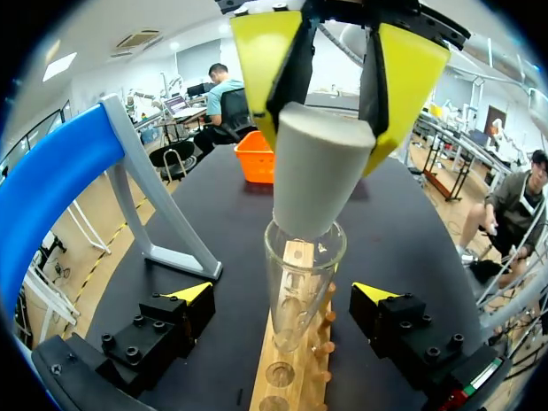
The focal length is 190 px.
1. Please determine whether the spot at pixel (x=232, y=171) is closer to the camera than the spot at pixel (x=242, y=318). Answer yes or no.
no
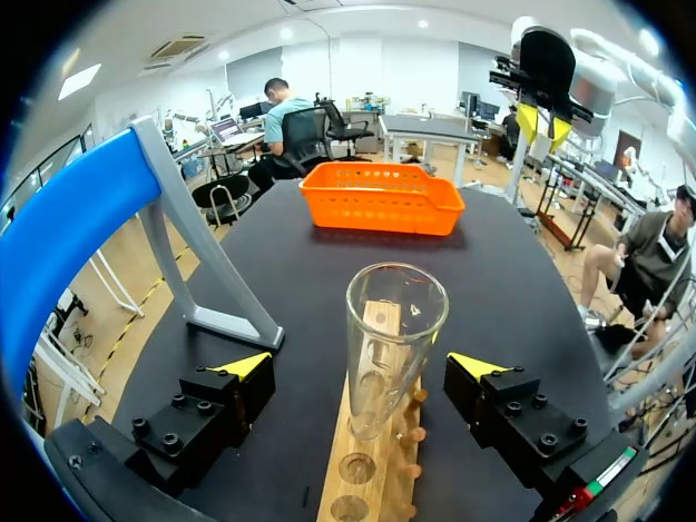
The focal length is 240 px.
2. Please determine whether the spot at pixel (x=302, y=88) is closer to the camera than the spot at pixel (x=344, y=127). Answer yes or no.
no
